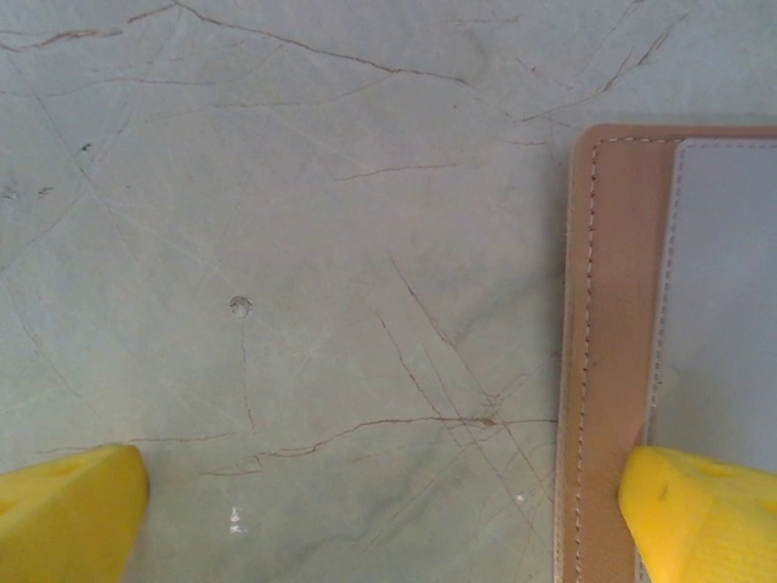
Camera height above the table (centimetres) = 9
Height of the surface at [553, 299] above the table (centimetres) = 0
